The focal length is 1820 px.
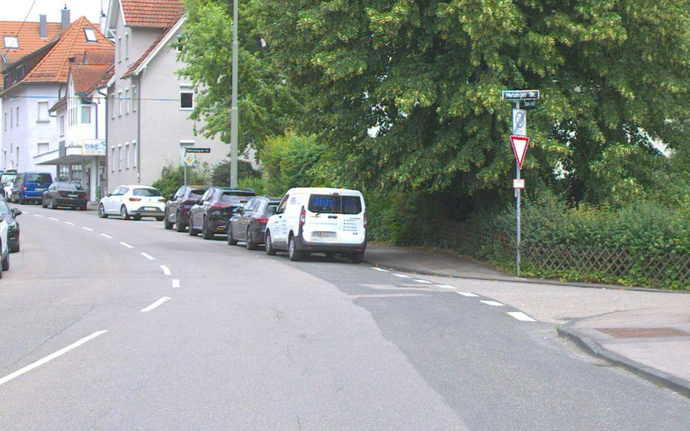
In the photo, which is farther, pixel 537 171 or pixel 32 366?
pixel 537 171

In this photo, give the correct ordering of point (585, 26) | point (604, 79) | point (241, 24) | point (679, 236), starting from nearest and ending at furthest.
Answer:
point (679, 236) < point (585, 26) < point (604, 79) < point (241, 24)

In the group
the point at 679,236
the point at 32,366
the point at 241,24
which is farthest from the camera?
the point at 241,24

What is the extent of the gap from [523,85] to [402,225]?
10362 mm

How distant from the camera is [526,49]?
43.2 metres

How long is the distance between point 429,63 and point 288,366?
2942 centimetres

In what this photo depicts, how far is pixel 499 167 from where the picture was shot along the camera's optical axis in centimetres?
4378

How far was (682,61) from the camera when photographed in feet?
149

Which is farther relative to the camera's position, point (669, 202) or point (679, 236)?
point (669, 202)

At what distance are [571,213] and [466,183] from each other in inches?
129

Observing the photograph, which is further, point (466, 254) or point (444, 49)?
point (466, 254)

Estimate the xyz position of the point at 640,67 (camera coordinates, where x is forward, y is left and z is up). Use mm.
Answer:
(44343, -7190, 3564)

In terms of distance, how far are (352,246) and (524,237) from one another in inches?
164

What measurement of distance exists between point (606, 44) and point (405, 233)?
35.7 ft

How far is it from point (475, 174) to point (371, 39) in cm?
419

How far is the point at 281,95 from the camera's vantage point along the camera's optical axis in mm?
78514

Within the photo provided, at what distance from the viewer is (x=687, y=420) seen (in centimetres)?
1306

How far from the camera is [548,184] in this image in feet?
140

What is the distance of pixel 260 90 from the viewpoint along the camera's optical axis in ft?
259

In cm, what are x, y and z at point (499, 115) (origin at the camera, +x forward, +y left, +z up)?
(4373, -372, 238)

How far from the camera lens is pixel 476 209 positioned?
47.0 meters

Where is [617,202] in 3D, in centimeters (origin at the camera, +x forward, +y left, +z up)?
(4266, -637, 30)

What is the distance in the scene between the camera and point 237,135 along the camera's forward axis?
78154 millimetres
